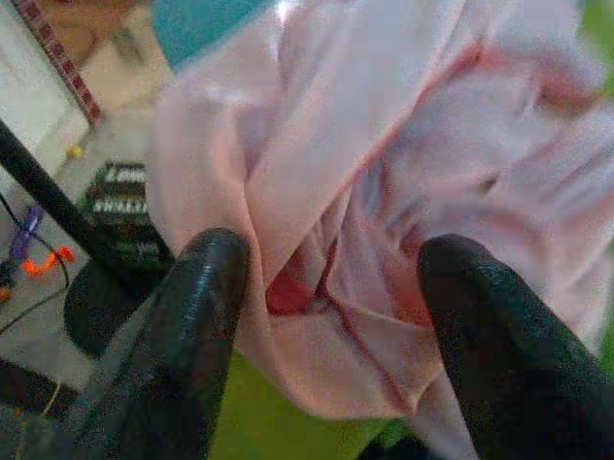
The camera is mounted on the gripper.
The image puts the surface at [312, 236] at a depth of 11cm.
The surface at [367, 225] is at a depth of 11cm.
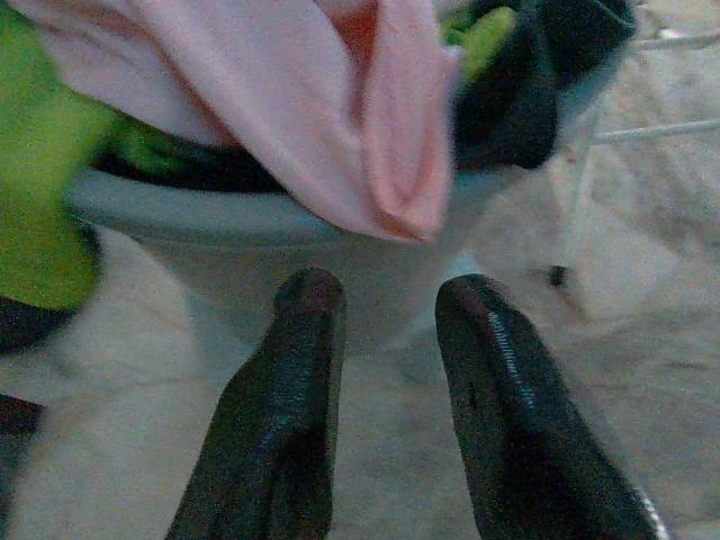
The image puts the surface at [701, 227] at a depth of 84cm.
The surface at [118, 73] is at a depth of 13cm.
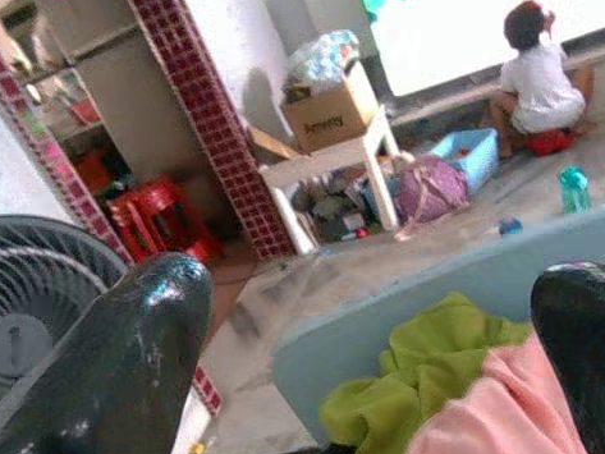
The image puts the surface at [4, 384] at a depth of 53cm.
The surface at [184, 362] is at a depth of 9cm.
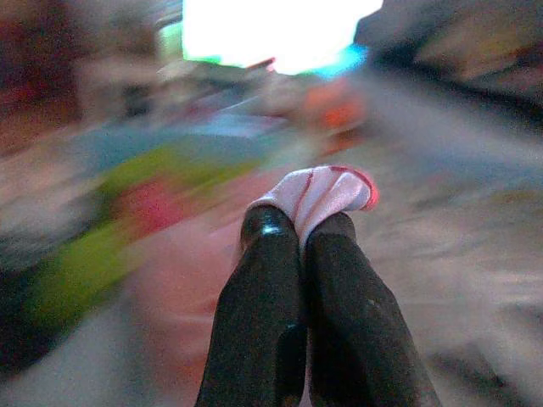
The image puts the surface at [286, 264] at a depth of 7cm.
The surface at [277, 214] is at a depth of 8cm.
